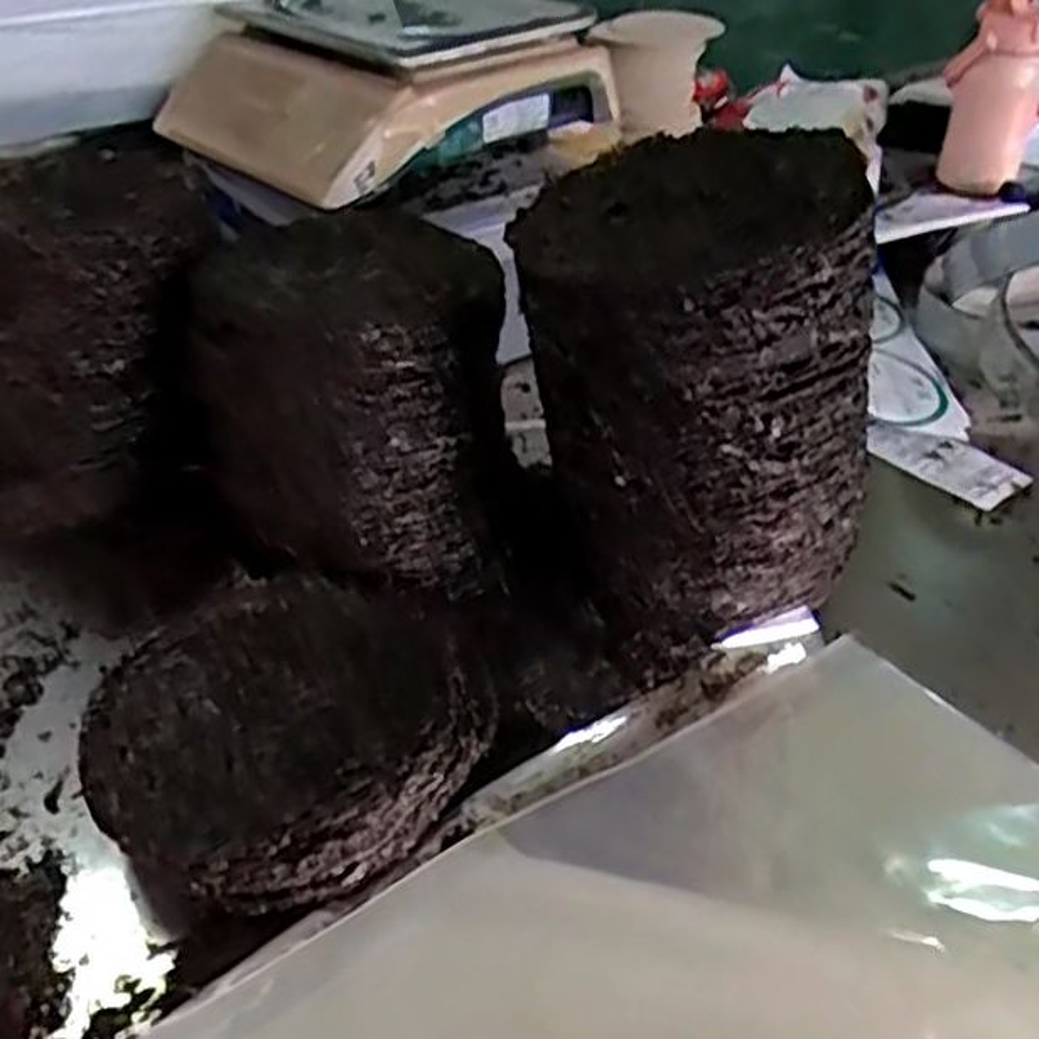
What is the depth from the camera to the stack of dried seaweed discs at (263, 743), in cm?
58.4
